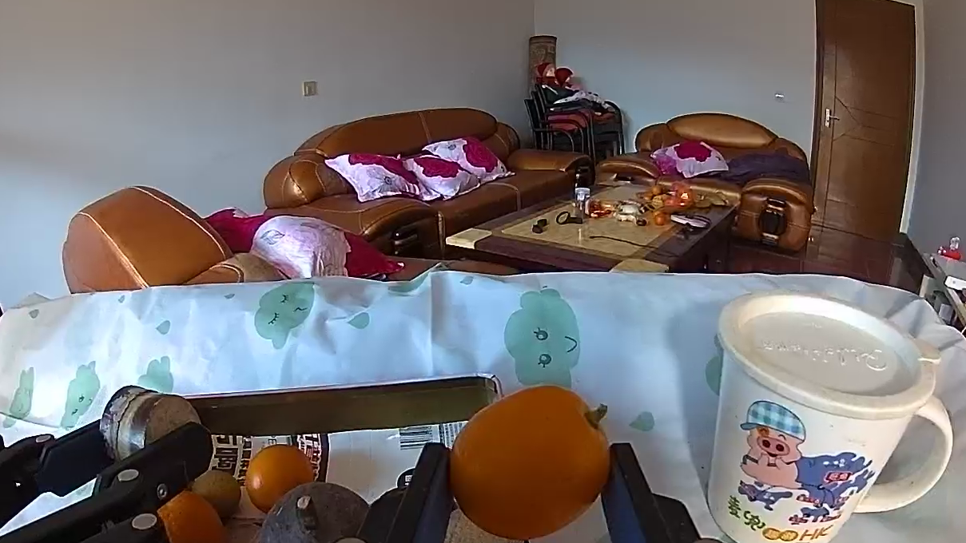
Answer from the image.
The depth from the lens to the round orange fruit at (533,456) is 10 centimetres.
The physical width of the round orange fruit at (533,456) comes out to 4 centimetres.
